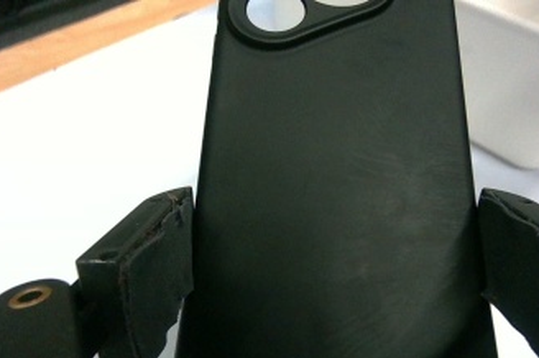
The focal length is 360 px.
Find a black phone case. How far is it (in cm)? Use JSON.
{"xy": [336, 307], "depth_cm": 8.3}
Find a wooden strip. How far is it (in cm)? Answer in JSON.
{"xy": [4, 69], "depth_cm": 33.0}
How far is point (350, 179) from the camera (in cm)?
9.0
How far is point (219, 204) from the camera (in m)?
0.09
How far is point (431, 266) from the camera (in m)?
0.09
